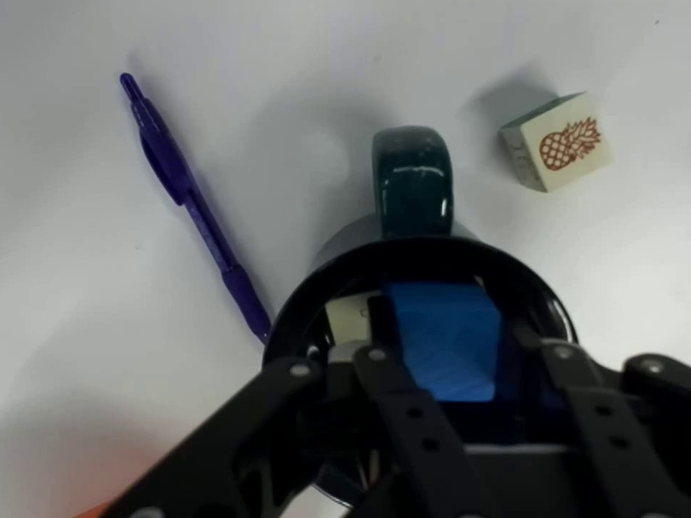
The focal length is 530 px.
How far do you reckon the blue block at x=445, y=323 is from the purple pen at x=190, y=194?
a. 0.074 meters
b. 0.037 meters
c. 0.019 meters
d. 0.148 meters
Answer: d. 0.148 meters
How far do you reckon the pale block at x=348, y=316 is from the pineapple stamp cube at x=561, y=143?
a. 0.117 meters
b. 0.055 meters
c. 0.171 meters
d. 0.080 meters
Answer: a. 0.117 meters
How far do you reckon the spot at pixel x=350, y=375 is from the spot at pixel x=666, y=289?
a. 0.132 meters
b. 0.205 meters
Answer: b. 0.205 meters
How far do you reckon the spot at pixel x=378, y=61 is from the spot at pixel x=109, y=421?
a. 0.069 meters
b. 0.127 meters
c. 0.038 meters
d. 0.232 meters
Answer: d. 0.232 meters
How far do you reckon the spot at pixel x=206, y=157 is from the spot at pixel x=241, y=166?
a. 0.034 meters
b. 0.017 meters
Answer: b. 0.017 meters
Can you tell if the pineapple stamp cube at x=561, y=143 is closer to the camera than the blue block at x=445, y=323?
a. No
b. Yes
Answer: a. No
